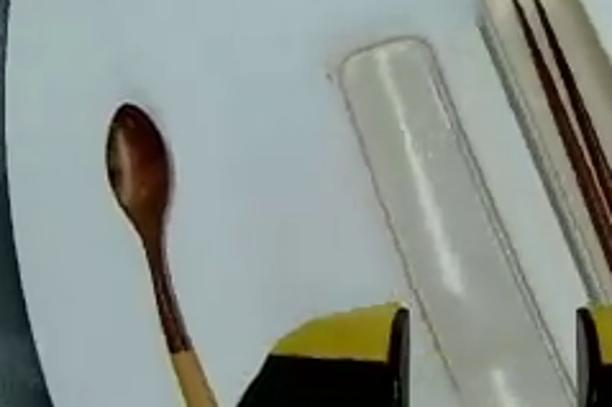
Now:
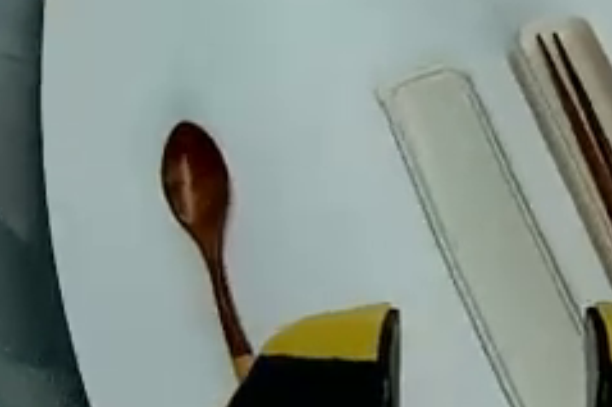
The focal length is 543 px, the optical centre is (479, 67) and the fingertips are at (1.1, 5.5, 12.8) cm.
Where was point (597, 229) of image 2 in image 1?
[570, 216]
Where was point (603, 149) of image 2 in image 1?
[583, 129]
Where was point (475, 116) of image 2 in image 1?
[435, 89]
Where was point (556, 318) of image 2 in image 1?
[515, 315]
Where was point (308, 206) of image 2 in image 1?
[250, 191]
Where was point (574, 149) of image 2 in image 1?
[550, 128]
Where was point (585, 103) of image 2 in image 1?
[564, 75]
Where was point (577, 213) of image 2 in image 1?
[547, 199]
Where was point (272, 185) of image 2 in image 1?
[214, 170]
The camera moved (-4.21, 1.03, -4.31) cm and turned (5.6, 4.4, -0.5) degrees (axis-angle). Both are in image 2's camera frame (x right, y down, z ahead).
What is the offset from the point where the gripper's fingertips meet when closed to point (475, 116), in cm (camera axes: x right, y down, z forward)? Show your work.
In image 1: (435, 89)
Lens distortion: small
Without the rotation = (435, 89) rotated by (-5.6, -4.4, 0.5) degrees = (392, 142)
Parallax in x = 392 - 475 = -83 px
Pixels from centre = 392 - 479 = -87 px
Depth = (focal length × move right - pixels from centre × move ahead) / parallax = (543 × (-4.21) - (-87) × (-4.31)) / (-83) = (-2286.03 - 374.97) / (-83) = -2661 / (-83) = 32.1 cm
Right of the camera = (x - centre x) × depth / focal length = (475 - 479) × 32.1 / 543 = -0.2 cm
Down from the camera = (y - centre y) × depth / focal length = (116 - 67) × 32.1 / 543 = 2.9 cm
From the fingertips = (right, down, depth) - fingertips = (-0.2, 2.9, 32.1) - (1.1, 5.5, 12.8) = (-1.3, -2.6, 19.3) cm
Is that point where the fingertips would close? no
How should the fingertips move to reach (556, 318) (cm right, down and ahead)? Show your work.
In image 1: (515, 315)
Lens distortion: large, but it has little effect on this depth
Without the rotation = (515, 315) rotated by (-5.6, -4.4, 0.5) degrees = (471, 382)
Parallax in x = 471 - 556 = -85 px
Pixels from centre = 471 - 479 = -8 px
Depth = (focal length × move right - pixels from centre × move ahead) / parallax = (543 × (-4.21) - (-8) × (-4.31)) / (-85) = (-2286.03 - 34.48) / (-85) = -2320.51 / (-85) = 27.3 cm
Right of the camera ≈ 4.3 cm
Down from the camera ≈ 13.8 cm
From the fingertips = (right, down, depth) - fingertips = (4.3, 13.8, 27.3) - (1.1, 5.5, 12.8) = (3.2, 8.3, 14.5) cm
Is that point where the fingertips would close? no
